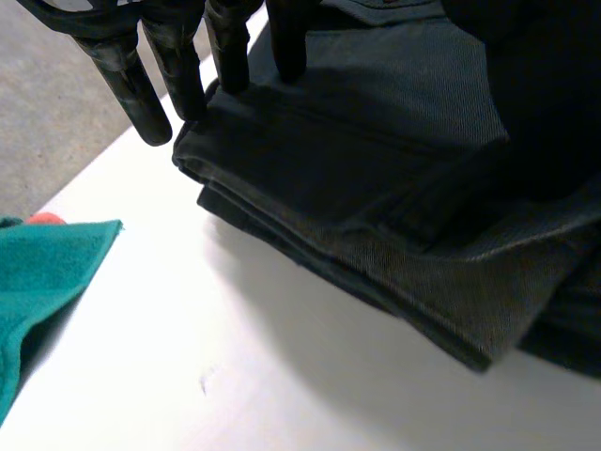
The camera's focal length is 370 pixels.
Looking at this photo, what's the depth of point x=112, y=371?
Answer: 0.183m.
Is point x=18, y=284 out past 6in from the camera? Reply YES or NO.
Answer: YES.
